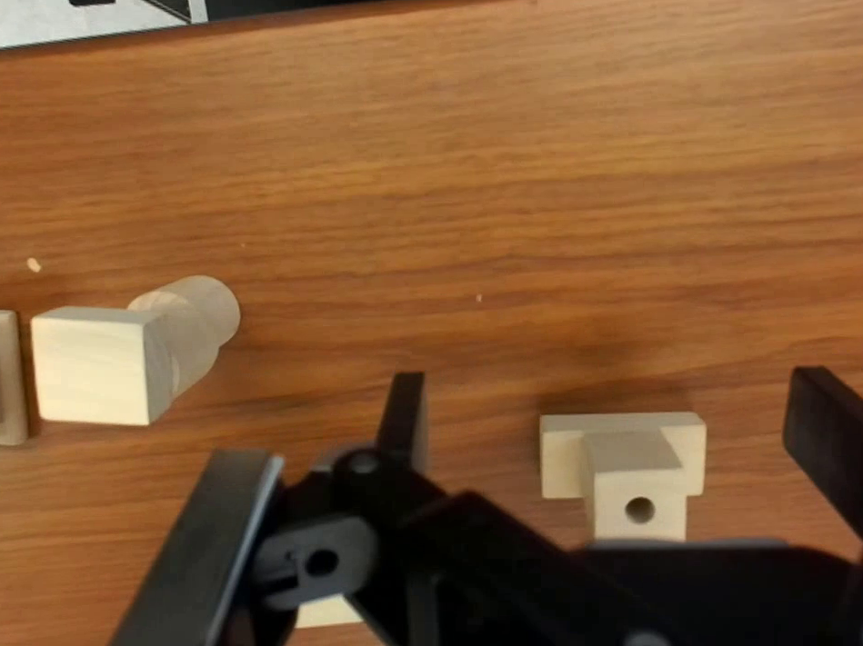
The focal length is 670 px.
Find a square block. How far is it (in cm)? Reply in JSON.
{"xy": [103, 362], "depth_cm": 17.8}
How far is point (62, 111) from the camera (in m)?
0.235
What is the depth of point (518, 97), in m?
0.232
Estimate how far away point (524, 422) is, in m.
0.258
